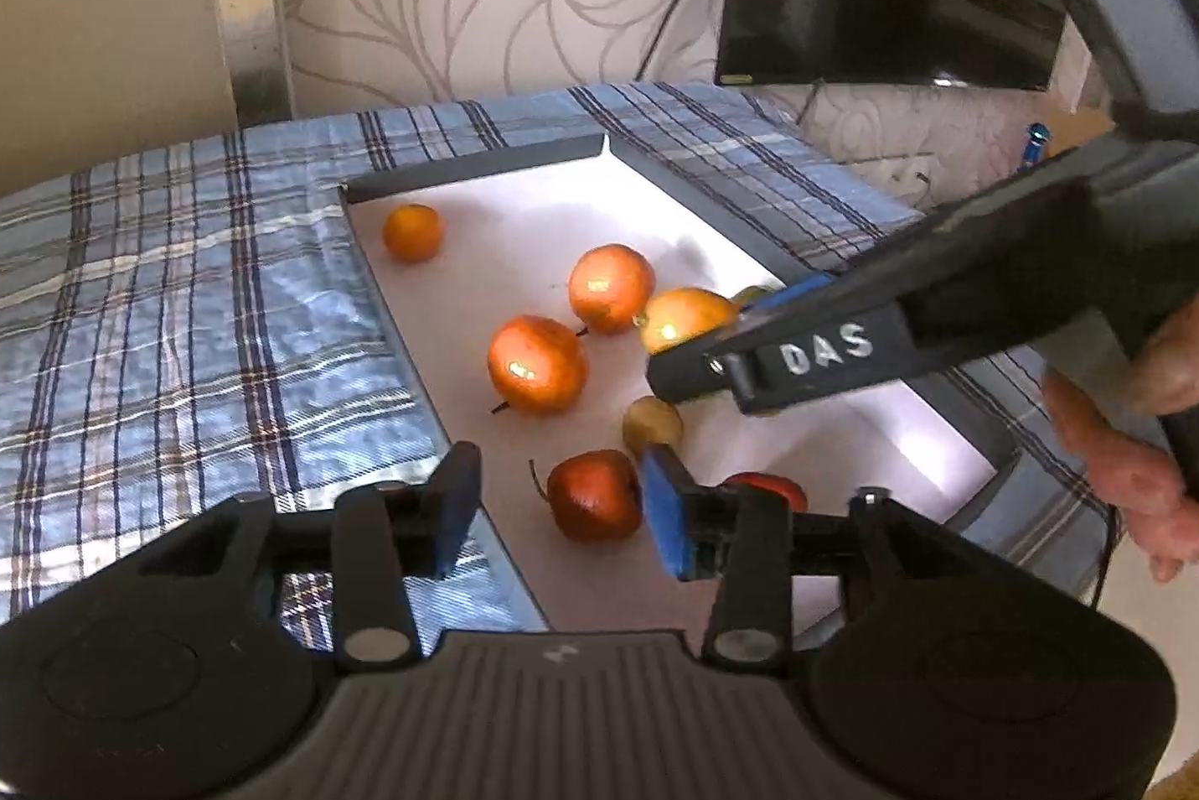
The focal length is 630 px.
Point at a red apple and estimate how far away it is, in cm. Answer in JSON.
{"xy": [595, 496], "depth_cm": 18.9}
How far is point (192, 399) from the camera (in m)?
0.25
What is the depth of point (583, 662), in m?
0.06
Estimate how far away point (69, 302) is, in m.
0.30
